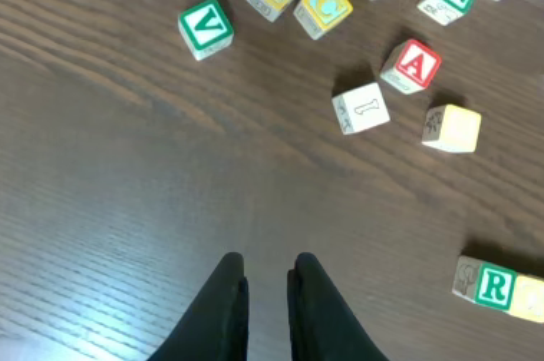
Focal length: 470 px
**The cream cube at [454, 122] lands on which side, right or left, if the image is flipped top-to-bottom?**
Right

**Which way in the image should the cream cube at [454, 122] be dragged so it ends up nearer the green-lettered cube at [205, 27], left or right?**
Left

**Suppose the image is mirrored top-to-bottom; is the green-lettered cube at [205, 27] then positioned higher in it than the cream cube at [454, 122]?**
No

